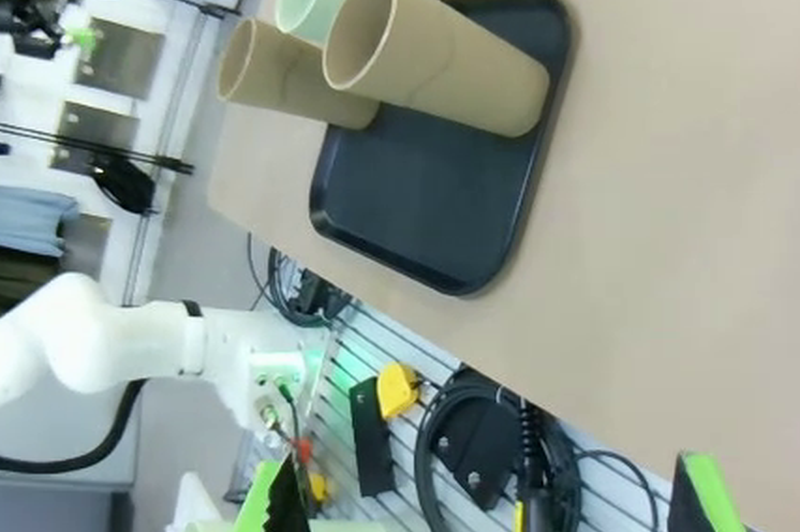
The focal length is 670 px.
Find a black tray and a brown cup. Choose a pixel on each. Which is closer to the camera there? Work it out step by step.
Black tray: at (426, 193), depth ≈ 60.5 cm
Brown cup: at (401, 47), depth ≈ 40.4 cm
Compare the depths: 40.4 < 60.5
Closer to the camera: brown cup
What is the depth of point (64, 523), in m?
4.380
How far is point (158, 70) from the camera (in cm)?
375.0
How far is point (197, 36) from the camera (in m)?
3.830
